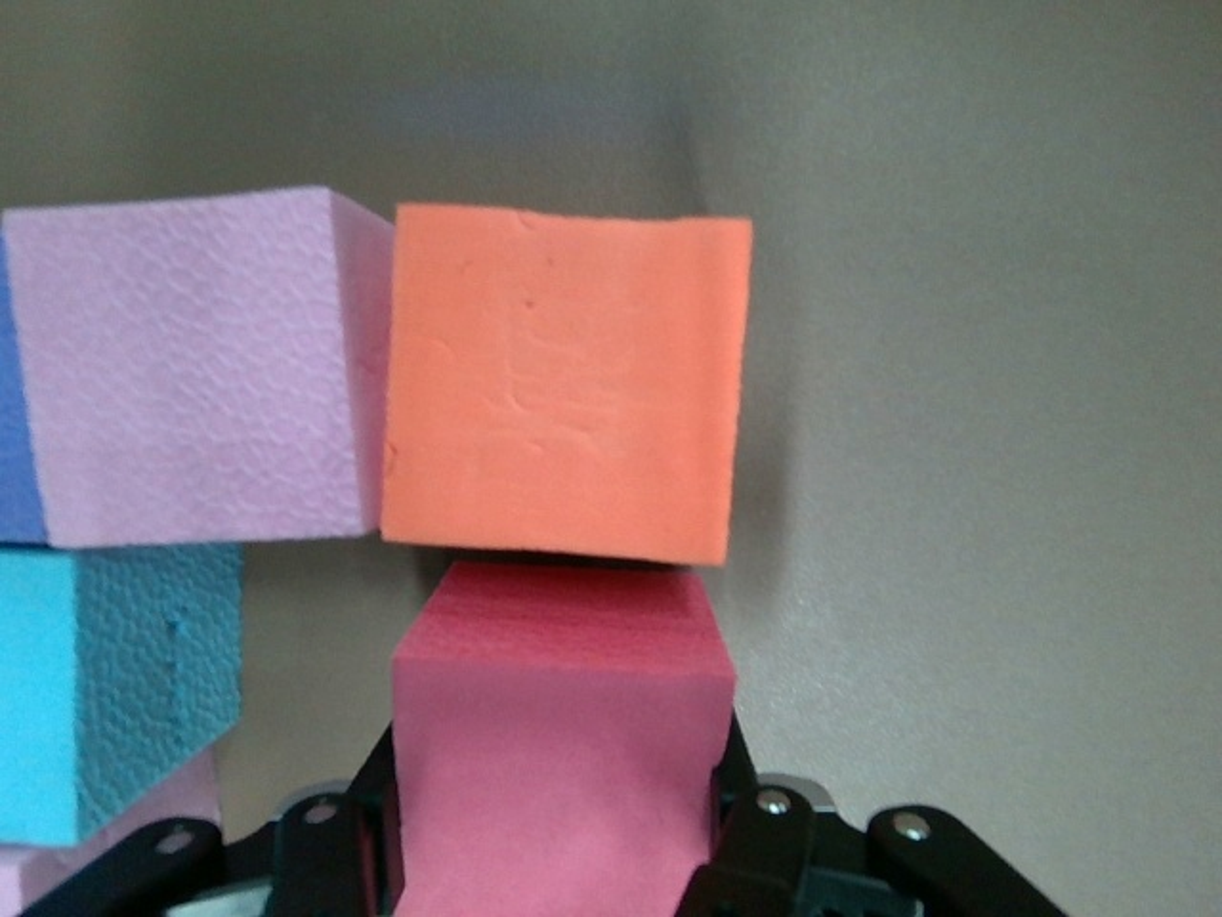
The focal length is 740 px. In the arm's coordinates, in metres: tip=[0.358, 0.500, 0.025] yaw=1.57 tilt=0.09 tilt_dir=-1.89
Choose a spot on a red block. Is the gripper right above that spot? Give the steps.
Red block: at (566, 765)
Spot straight below the gripper: (566, 730)
Error right in the image ≈ 0.006 m
Error up in the image ≈ 0.013 m, ignoring height (the point only appears below the landing spot because of the viewpoint)
Image right, in the arm's axes = (cos(yaw), sin(yaw)) = (cos(1.57), sin(1.57)) = (0.001, 1.000)
Image up, in the arm's axes = (-sin(yaw), cos(yaw)) = (-1.000, 0.001)
Move = error right · image right + error up · image up = 0.006 · (0.001, 1.000) + 0.013 · (-1.000, 0.001) = (-0.013, 0.006) m
Target = tip + move = (0.358, 0.500) + (-0.013, 0.006) = (0.345, 0.506) m
Distance to move = √((-0.013)² + 0.006²) = 0.014 m
Lined up (within 0.02 m)? 0.014 < 0.02, so yes
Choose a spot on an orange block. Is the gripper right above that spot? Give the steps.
Orange block: at (566, 394)
Spot straight below the gripper: (566, 730)
Error right in the image ≈ 0.006 m
Error up in the image ≈ 0.074 m
Image right, in the arm's axes = (cos(yaw), sin(yaw)) = (cos(1.57), sin(1.57)) = (0.001, 1.000)
Image up, in the arm's axes = (-sin(yaw), cos(yaw)) = (-1.000, 0.001)
Move = error right · image right + error up · image up = 0.006 · (0.001, 1.000) + 0.074 · (-1.000, 0.001) = (-0.074, 0.006) m
Target = tip + move = (0.358, 0.500) + (-0.074, 0.006) = (0.284, 0.506) m
Distance to move = √((-0.074)² + 0.006²) = 0.074 m
Lined up (within 0.02 m)? 0.074 ≥ 0.02, so no
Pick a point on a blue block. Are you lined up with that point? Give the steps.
Blue block: at (107, 679)
Spot straight below the gripper: (566, 730)
Error right in the image ≈ -0.091 m
Error up in the image ≈ 0.018 m
Image right, in the arm's axes = (cos(yaw), sin(yaw)) = (cos(1.57), sin(1.57)) = (0.001, 1.000)
Image up, in the arm's axes = (-sin(yaw), cos(yaw)) = (-1.000, 0.001)
Move = error right · image right + error up · image up = -0.091 · (0.001, 1.000) + 0.018 · (-1.000, 0.001) = (-0.018, -0.091) m
Target = tip + move = (0.358, 0.500) + (-0.018, -0.091) = (0.340, 0.409) m
Distance to move = √((-0.018)² + (-0.091)²) = 0.093 m
Lined up (within 0.02 m)? 0.093 ≥ 0.02, so no
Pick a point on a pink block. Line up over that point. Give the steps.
Pink block: at (191, 373)
Spot straight below the gripper: (566, 730)
Error right in the image ≈ -0.058 m
Error up in the image ≈ 0.078 m
Image right, in the arm's axes = (cos(yaw), sin(yaw)) = (cos(1.57), sin(1.57)) = (0.001, 1.000)
Image up, in the arm's axes = (-sin(yaw), cos(yaw)) = (-1.000, 0.001)
Move = error right · image right + error up · image up = -0.058 · (0.001, 1.000) + 0.078 · (-1.000, 0.001) = (-0.078, -0.058) m
Target = tip + move = (0.358, 0.500) + (-0.078, -0.058) = (0.280, 0.442) m
Distance to move = √((-0.078)² + (-0.058)²) = 0.097 m
Already lined up (within 0.02 m)? 0.097 ≥ 0.02, so no
